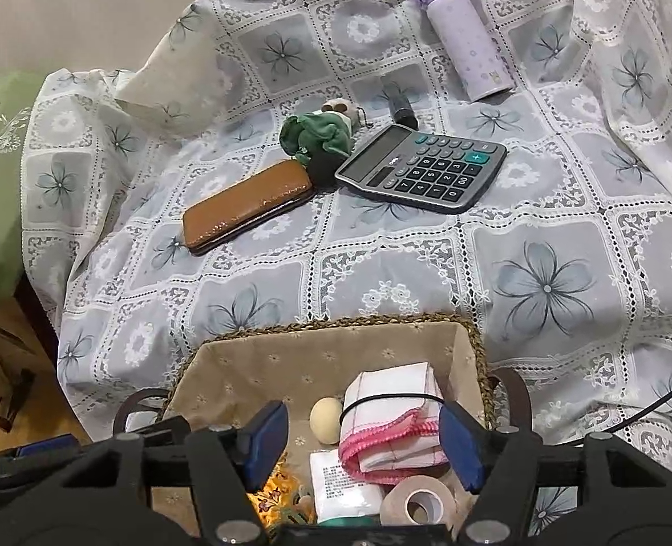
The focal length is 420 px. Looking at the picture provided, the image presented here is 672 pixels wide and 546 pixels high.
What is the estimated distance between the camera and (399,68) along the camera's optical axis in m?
0.546

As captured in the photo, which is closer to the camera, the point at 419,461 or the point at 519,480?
the point at 519,480

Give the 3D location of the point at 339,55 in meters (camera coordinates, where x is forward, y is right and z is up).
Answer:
(0.546, 0.000, 0.309)

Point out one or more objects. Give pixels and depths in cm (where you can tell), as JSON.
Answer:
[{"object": "black band", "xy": [391, 396]}, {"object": "grey calculator", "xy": [424, 167], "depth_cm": 40.4}, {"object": "grey floral lace cover", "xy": [543, 284]}, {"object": "brown leather wallet", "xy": [247, 204], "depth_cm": 45.3}]

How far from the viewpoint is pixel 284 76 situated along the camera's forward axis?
23.53 inches

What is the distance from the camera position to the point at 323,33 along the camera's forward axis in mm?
537

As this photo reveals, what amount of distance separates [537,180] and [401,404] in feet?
0.738

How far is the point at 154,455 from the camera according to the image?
8.1 centimetres

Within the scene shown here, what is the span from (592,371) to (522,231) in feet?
0.392

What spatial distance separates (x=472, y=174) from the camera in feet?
1.226

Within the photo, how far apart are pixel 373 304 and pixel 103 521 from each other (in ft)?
0.908

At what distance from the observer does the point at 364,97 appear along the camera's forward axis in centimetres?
59.5

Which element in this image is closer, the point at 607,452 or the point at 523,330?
the point at 607,452

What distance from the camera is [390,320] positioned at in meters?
0.311

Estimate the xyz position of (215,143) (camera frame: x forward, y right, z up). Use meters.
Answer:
(0.669, -0.202, 0.217)

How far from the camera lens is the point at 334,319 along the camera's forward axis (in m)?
0.328

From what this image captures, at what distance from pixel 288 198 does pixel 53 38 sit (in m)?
0.640

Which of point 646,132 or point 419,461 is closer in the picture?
point 419,461
